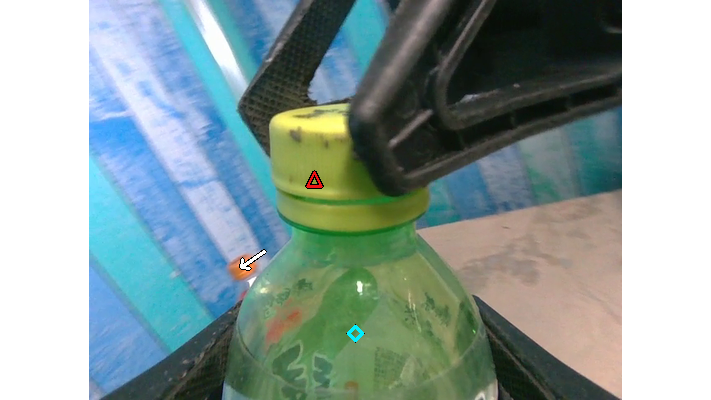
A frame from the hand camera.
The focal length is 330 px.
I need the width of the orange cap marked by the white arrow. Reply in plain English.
The real-world width of the orange cap marked by the white arrow is close to 2.8 centimeters.
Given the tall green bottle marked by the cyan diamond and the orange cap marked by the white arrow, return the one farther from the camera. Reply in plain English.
In this photo, of the tall green bottle marked by the cyan diamond and the orange cap marked by the white arrow, the more distant one is the orange cap.
